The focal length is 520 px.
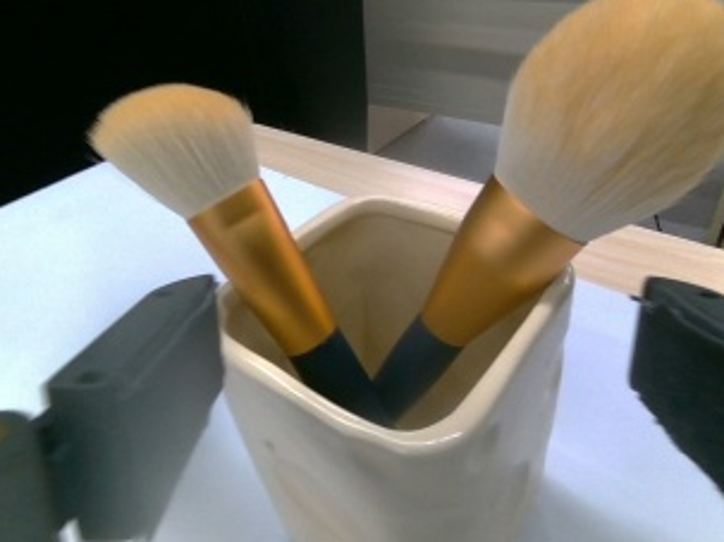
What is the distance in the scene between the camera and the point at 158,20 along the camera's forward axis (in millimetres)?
893

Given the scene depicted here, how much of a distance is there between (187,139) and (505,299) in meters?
0.086

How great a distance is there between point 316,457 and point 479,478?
1.48 inches

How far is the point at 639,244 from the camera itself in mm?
340

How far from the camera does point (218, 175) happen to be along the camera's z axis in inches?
5.02

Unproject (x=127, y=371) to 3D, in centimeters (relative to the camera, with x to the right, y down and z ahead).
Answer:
(-2.9, 1.3, 6.6)

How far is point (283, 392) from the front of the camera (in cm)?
11.5

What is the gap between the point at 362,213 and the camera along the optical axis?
0.174 meters

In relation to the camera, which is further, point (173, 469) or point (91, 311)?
point (91, 311)

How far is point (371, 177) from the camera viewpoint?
461mm

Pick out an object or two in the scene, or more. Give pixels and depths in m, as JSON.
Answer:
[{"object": "large brush", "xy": [622, 101], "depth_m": 0.096}, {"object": "cup", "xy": [400, 459], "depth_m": 0.102}]

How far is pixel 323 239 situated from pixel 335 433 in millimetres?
76

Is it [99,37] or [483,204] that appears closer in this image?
[483,204]

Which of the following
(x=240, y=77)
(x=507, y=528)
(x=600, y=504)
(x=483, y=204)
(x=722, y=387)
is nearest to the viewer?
(x=722, y=387)

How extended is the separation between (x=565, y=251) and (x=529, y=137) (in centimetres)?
2.9

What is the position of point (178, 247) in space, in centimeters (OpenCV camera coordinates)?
(-12.9, -1.7, 36.8)

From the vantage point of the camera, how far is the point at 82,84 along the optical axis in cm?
84.0

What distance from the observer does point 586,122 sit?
101 mm
